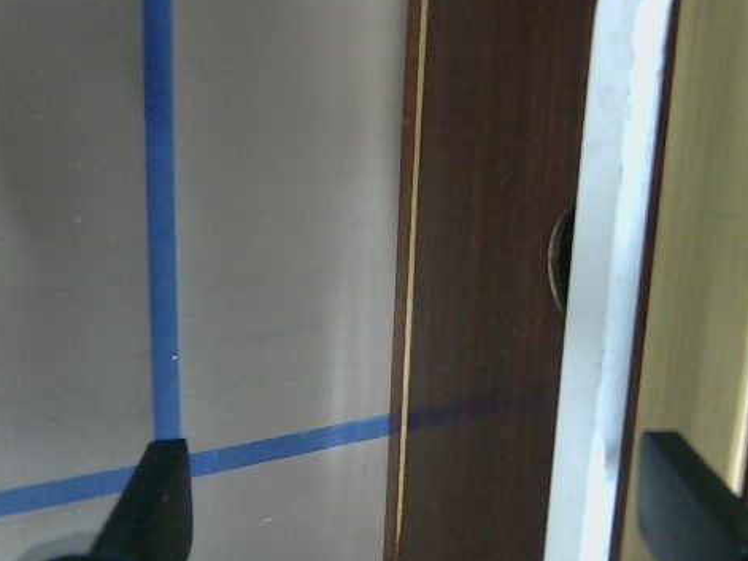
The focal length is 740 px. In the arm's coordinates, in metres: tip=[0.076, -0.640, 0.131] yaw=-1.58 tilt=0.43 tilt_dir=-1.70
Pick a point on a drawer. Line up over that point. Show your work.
Drawer: at (508, 121)
Spot straight below the gripper: (241, 287)
Offset right in the picture ≈ 0.068 m
Offset up in the picture ≈ 0.065 m
Picture right, in the arm's axes = (cos(yaw), sin(yaw)) = (cos(-1.58), sin(-1.58)) = (-0.009, -1.000)
Picture up, in the arm's axes = (-sin(yaw), cos(yaw)) = (1.000, -0.009)
Move = offset right × picture right + offset up × picture up = 0.068 × (-0.009, -1.000) + 0.065 × (1.000, -0.009) = (0.064, -0.069) m
New position = tip + move = (0.076, -0.640) + (0.064, -0.069) = (0.140, -0.709) m
Distance to move = √(0.064² + (-0.069)²) = 0.094 m
Lined up already (within 0.02 m)? 0.094 ≥ 0.02, so no
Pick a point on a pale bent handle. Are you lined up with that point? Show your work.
Pale bent handle: at (628, 202)
Spot straight below the gripper: (241, 287)
Offset right in the picture ≈ 0.034 m
Offset up in the picture ≈ 0.055 m
Picture right, in the arm's axes = (cos(yaw), sin(yaw)) = (cos(-1.58), sin(-1.58)) = (-0.009, -1.000)
Picture up, in the arm's axes = (-sin(yaw), cos(yaw)) = (1.000, -0.009)
Move = offset right × picture right + offset up × picture up = 0.034 × (-0.009, -1.000) + 0.055 × (1.000, -0.009) = (0.055, -0.034) m
New position = tip + move = (0.076, -0.640) + (0.055, -0.034) = (0.131, -0.674) m
Distance to move = √(0.055² + (-0.034)²) = 0.065 m
Lined up (within 0.02 m)? 0.065 ≥ 0.02, so no
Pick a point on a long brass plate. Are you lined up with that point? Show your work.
Long brass plate: at (731, 121)
Spot straight below the gripper: (241, 287)
Offset right in the picture ≈ 0.059 m
Offset up in the picture ≈ 0.071 m
Picture right, in the arm's axes = (cos(yaw), sin(yaw)) = (cos(-1.58), sin(-1.58)) = (-0.009, -1.000)
Picture up, in the arm's axes = (-sin(yaw), cos(yaw)) = (1.000, -0.009)
Move = offset right × picture right + offset up × picture up = 0.059 × (-0.009, -1.000) + 0.071 × (1.000, -0.009) = (0.070, -0.060) m
New position = tip + move = (0.076, -0.640) + (0.070, -0.060) = (0.146, -0.700) m
Distance to move = √(0.070² + (-0.060)²) = 0.092 m
Lined up (within 0.02 m)? 0.092 ≥ 0.02, so no
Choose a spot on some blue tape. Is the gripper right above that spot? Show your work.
Blue tape: at (159, 121)
Spot straight below the gripper: (241, 287)
Offset right in the picture ≈ -0.028 m
Offset up in the picture ≈ 0.065 m
Picture right, in the arm's axes = (cos(yaw), sin(yaw)) = (cos(-1.58), sin(-1.58)) = (-0.009, -1.000)
Picture up, in the arm's axes = (-sin(yaw), cos(yaw)) = (1.000, -0.009)
Move = offset right × picture right + offset up × picture up = -0.028 × (-0.009, -1.000) + 0.065 × (1.000, -0.009) = (0.065, 0.027) m
New position = tip + move = (0.076, -0.640) + (0.065, 0.027) = (0.141, -0.613) m
Distance to move = √(0.065² + 0.027²) = 0.070 m
Lined up (within 0.02 m)? 0.070 ≥ 0.02, so no
